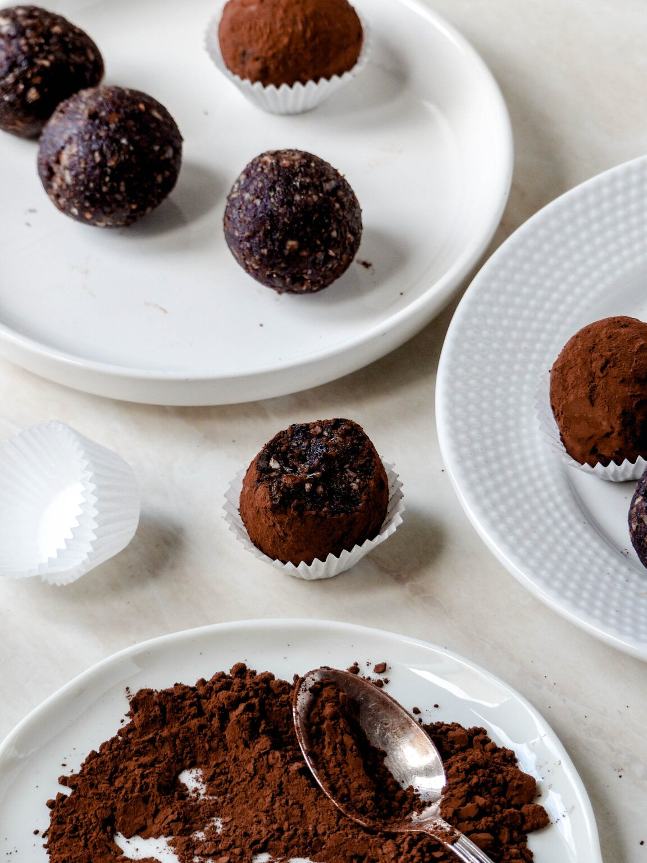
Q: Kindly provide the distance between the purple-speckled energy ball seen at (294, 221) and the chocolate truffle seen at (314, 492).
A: Around 2.8 inches
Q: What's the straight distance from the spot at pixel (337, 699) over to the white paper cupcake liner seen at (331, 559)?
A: Around 1.3 inches
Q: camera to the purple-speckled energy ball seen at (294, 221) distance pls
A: Around 12.7 inches
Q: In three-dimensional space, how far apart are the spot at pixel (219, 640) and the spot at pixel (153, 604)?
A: Around 0.9 inches
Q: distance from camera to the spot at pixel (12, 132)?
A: Around 14.9 inches
